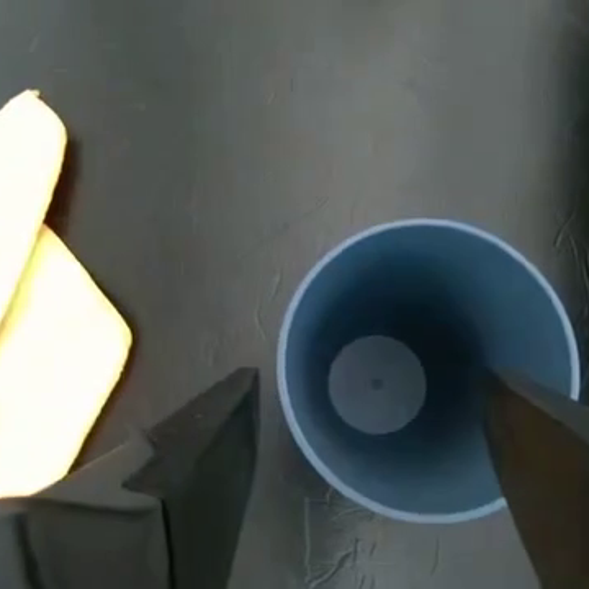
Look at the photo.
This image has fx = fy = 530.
Does the blue cup @ [422, 308] appear on the right-hand side relative to the gripper?
yes

How far away from the viewer does the blue cup @ [422, 308] sit (meters)?
0.225 m

